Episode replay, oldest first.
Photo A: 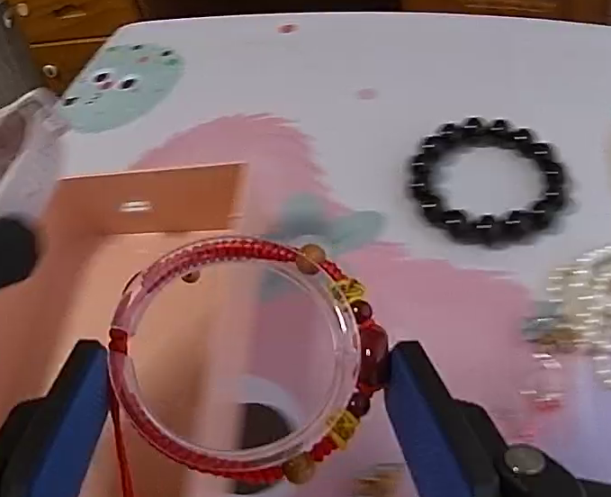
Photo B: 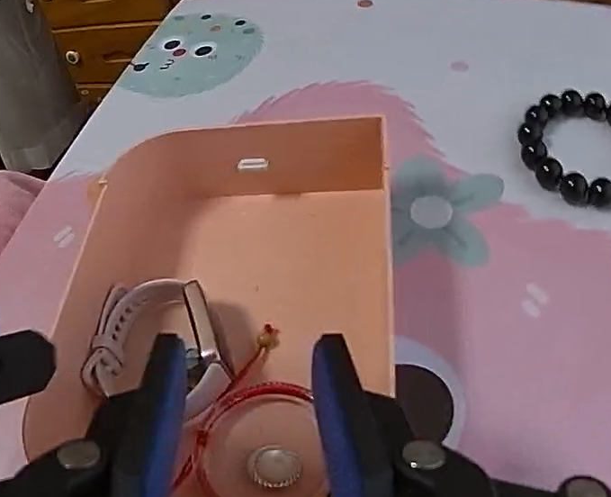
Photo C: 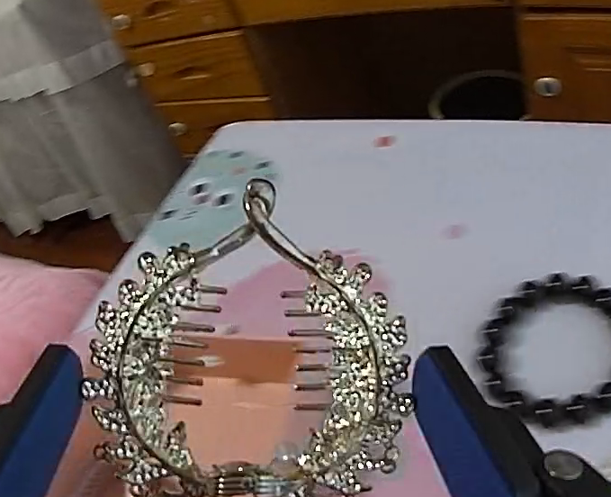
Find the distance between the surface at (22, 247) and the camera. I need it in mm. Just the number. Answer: 1709
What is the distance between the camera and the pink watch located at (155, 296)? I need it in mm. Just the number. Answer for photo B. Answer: 248
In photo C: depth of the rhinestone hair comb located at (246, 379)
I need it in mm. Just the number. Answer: 310
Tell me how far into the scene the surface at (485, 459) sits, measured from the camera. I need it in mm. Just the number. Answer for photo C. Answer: 85
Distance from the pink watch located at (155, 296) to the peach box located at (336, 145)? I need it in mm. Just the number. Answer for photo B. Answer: 111
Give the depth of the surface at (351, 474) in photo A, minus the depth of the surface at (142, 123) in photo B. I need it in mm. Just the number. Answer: -140
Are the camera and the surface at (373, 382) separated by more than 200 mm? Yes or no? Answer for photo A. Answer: no
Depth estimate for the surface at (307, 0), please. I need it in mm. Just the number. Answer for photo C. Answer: 856
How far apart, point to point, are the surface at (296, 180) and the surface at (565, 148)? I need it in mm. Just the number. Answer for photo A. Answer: 163
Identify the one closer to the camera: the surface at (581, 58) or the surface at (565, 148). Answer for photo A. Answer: surface at (565, 148)
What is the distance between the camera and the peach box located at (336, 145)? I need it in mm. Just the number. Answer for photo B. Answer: 260
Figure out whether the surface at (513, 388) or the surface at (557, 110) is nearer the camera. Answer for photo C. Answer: surface at (513, 388)
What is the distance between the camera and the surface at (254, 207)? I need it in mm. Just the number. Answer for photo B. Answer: 285
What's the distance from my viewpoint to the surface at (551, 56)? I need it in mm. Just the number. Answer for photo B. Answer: 342
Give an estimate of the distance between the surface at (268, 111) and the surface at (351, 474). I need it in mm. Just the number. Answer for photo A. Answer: 239
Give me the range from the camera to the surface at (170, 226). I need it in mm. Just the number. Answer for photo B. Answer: 280
